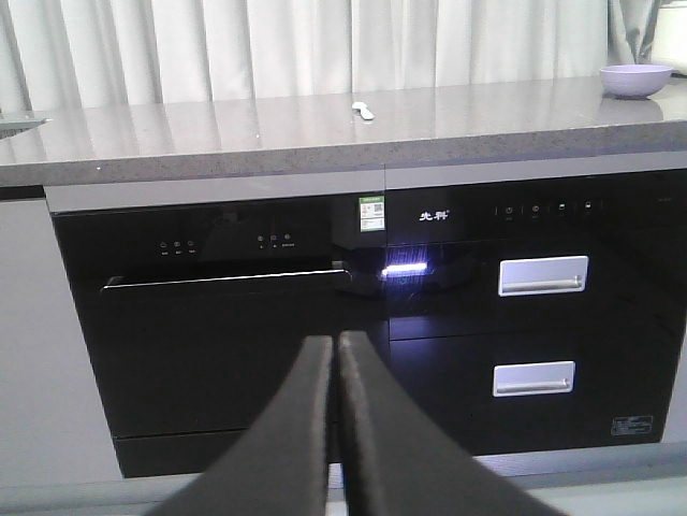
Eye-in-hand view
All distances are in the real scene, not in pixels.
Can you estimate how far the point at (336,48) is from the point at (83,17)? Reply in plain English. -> Best guess: 681 mm.
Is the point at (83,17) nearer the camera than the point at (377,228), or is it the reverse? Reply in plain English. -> That's the point at (377,228).
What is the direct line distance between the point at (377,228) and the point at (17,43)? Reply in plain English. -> About 1154 mm apart.
